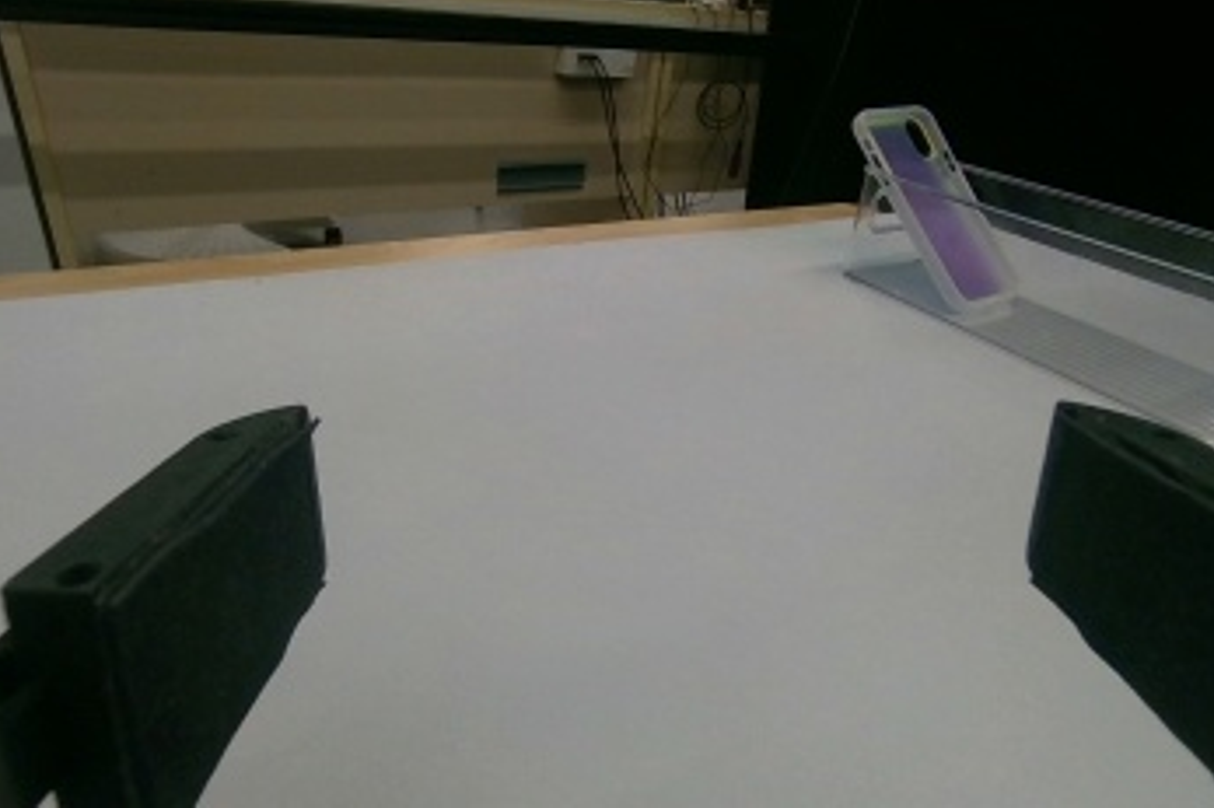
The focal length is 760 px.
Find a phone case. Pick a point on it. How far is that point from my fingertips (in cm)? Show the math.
Where the fingertips would meet: pixel (657, 439), depth ≈ 11.4 cm
Phone case: pixel (897, 134), depth ≈ 50.5 cm
Ahead = object depth − fingertip depth = 50.5 − 11.4 = 39.1 cm
Right of the fingertips ≈ 19.4 cm
Down from the fingertips ≈ -17.8 cm
Straight-line distance = √(ahead² + right² + down²) = √(39.1² + 19.4² + (-17.8)²) = 47.1 cm
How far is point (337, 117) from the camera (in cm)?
137.6
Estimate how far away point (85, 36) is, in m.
1.139
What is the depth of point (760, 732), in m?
0.193
